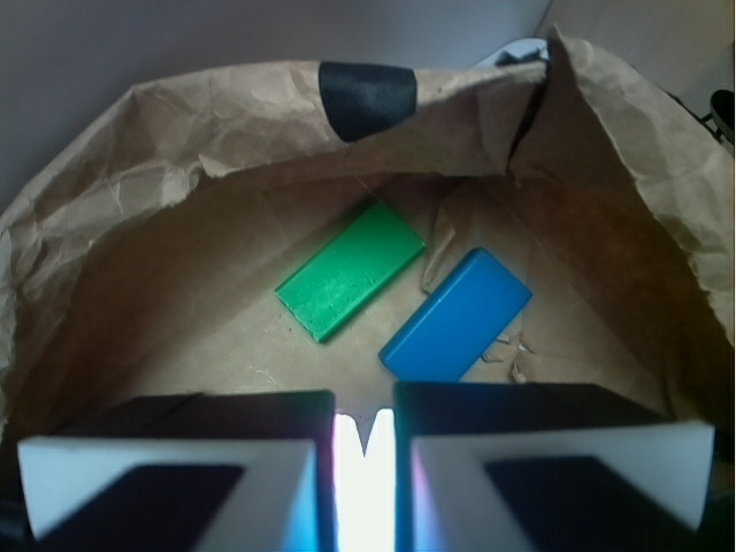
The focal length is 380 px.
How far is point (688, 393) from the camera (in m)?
0.138
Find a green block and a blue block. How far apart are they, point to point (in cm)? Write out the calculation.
Green block: at (326, 292), depth ≈ 15.6 cm
Blue block: at (445, 336), depth ≈ 14.8 cm
Difference in the image plane ≈ 5.0 cm
Depth difference = 15.6 - 14.8 = 0.8 cm
Total distance = √(difference in the image plane² + depth difference²) = √(5.0² + 0.8²) = 5.1 cm
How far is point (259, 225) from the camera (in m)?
0.160
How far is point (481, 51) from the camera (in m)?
0.155
